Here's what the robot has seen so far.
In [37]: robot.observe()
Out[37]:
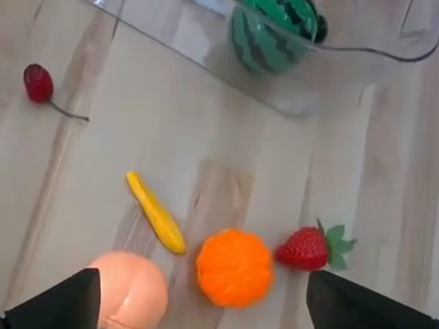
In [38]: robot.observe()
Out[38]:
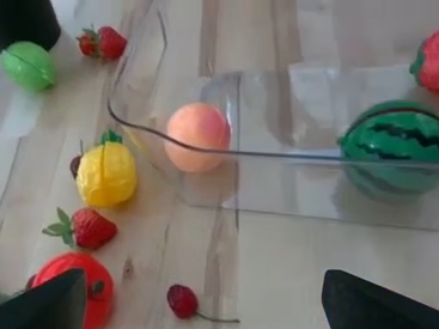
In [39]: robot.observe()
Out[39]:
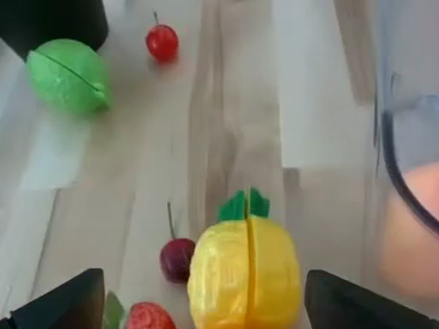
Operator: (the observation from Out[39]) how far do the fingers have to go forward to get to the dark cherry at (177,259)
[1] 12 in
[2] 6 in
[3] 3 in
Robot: 3
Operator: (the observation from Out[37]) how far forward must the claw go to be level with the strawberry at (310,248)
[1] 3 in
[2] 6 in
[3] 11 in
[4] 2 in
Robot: 2
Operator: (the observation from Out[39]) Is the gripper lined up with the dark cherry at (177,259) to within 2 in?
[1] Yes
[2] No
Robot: 1
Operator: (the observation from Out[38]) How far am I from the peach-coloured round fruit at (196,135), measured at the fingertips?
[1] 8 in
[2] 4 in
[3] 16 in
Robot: 1
